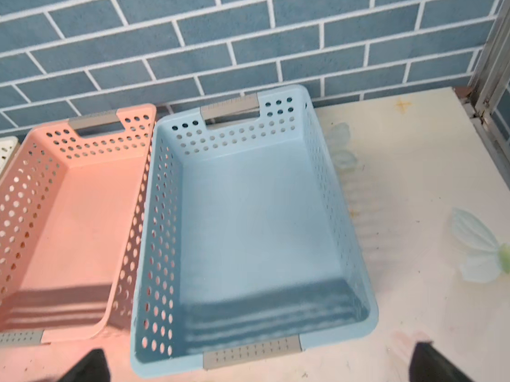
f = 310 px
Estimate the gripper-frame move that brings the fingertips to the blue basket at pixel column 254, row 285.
0.3 centimetres right, then 17.6 centimetres down, then 21.2 centimetres forward.
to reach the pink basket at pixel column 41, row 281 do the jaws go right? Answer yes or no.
No.
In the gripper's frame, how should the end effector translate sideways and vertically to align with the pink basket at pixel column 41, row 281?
28.7 centimetres left, then 21.3 centimetres down.
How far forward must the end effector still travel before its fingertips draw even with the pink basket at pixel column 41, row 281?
25.3 centimetres.
